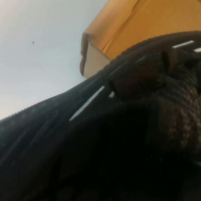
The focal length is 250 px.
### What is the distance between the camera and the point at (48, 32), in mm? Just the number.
379

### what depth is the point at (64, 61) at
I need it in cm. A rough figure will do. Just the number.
37

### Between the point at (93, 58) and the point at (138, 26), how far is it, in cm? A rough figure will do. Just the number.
17

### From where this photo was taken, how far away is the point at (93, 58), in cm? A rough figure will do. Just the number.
26

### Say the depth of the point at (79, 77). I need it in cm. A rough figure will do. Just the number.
37

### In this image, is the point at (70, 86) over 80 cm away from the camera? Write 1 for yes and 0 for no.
0

